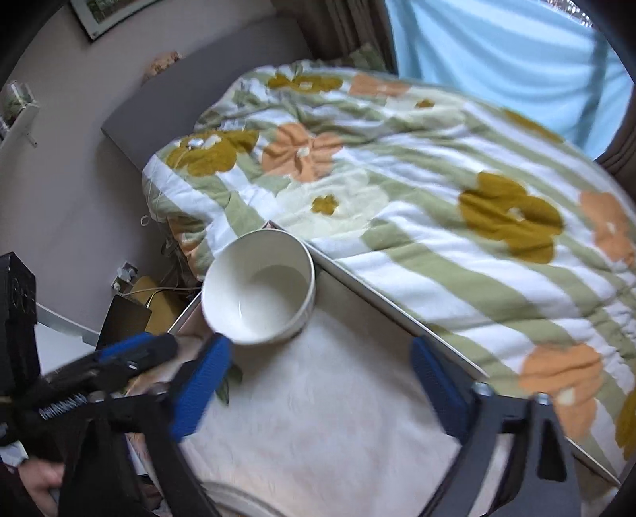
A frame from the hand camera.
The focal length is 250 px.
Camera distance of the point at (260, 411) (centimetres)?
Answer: The point at (260, 411) sits about 20.2 centimetres away.
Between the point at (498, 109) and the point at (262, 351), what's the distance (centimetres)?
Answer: Approximately 88.6 centimetres.
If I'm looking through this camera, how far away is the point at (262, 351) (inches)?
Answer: Its depth is about 9.0 inches.
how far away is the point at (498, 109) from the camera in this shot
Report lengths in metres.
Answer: Looks like 0.475 metres.
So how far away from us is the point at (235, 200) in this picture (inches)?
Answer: Around 22.1 inches.
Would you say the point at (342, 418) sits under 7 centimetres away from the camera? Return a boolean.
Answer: False
